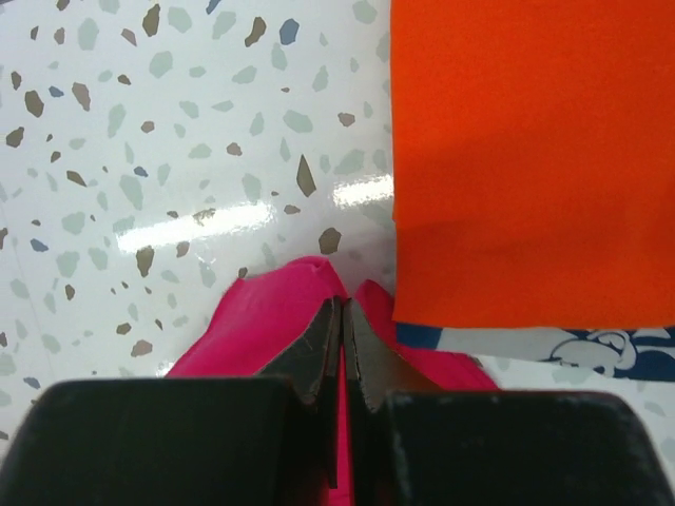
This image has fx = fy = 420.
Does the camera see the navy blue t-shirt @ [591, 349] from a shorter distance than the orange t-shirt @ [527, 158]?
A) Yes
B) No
B) No
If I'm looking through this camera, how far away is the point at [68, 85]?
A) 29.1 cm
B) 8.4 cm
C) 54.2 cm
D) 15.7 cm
A) 29.1 cm
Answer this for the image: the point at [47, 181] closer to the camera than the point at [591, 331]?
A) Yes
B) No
B) No
